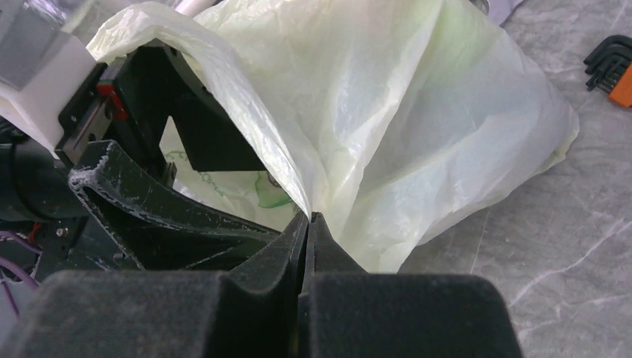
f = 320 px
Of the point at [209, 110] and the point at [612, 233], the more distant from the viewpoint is the point at [612, 233].
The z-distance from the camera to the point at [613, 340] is twenty-four centimetres.
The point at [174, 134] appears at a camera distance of twenty-five centimetres.
